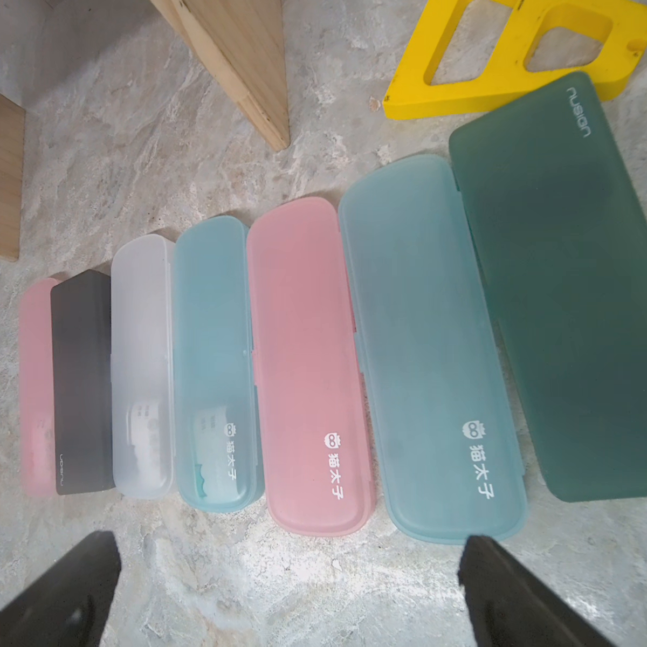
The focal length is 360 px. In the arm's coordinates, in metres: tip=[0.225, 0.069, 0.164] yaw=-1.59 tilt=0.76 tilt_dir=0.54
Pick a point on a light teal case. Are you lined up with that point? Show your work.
Light teal case: pixel (452, 470)
Where the gripper would land if it went straight down: (396, 467)
Offset right in the picture ≈ 0.031 m
Offset up in the picture ≈ 0.002 m
Picture right, in the arm's axes = (cos(yaw), sin(yaw)) = (cos(-1.59), sin(-1.59)) = (-0.019, -1.000)
Picture up, in the arm's axes = (-sin(yaw), cos(yaw)) = (1.000, -0.019)
Move = offset right * picture right + offset up * picture up = 0.031 * (-0.019, -1.000) + 0.002 * (1.000, -0.019) = (0.001, -0.031) m
Goal = tip + move = (0.225, 0.069) + (0.001, -0.031) = (0.226, 0.038) m
Distance to move = sqrt(0.001^2 + (-0.031)^2) = 0.031 m
Lined up (within 0.02 m)? 0.031 >= 0.02, so no
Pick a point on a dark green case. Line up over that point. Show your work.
Dark green case: pixel (628, 427)
Where the gripper would land if it went straight down: (396, 467)
Offset right in the picture ≈ 0.108 m
Offset up in the picture ≈ 0.026 m
Picture right, in the arm's axes = (cos(yaw), sin(yaw)) = (cos(-1.59), sin(-1.59)) = (-0.019, -1.000)
Picture up, in the arm's axes = (-sin(yaw), cos(yaw)) = (1.000, -0.019)
Move = offset right * picture right + offset up * picture up = 0.108 * (-0.019, -1.000) + 0.026 * (1.000, -0.019) = (0.024, -0.108) m
Goal = tip + move = (0.225, 0.069) + (0.024, -0.108) = (0.249, -0.039) m
Distance to move = sqrt(0.024^2 + (-0.108)^2) = 0.111 m
Lined up before moving (within 0.02 m)? 0.111 >= 0.02, so no
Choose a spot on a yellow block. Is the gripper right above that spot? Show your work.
Yellow block: pixel (621, 23)
Where the gripper would land if it went straight down: (396, 467)
Offset right in the picture ≈ 0.127 m
Offset up in the picture ≈ 0.223 m
Picture right, in the arm's axes = (cos(yaw), sin(yaw)) = (cos(-1.59), sin(-1.59)) = (-0.019, -1.000)
Picture up, in the arm's axes = (-sin(yaw), cos(yaw)) = (1.000, -0.019)
Move = offset right * picture right + offset up * picture up = 0.127 * (-0.019, -1.000) + 0.223 * (1.000, -0.019) = (0.221, -0.131) m
Goal = tip + move = (0.225, 0.069) + (0.221, -0.131) = (0.446, -0.062) m
Distance to move = sqrt(0.221^2 + (-0.131)^2) = 0.257 m
Lined up (within 0.02 m)? 0.257 >= 0.02, so no
